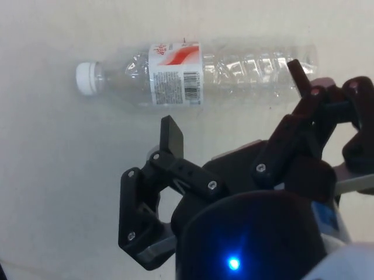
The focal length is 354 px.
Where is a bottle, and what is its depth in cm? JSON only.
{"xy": [198, 73], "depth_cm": 31.7}
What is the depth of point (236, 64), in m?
0.318
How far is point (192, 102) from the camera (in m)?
0.334
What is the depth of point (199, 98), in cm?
33.0
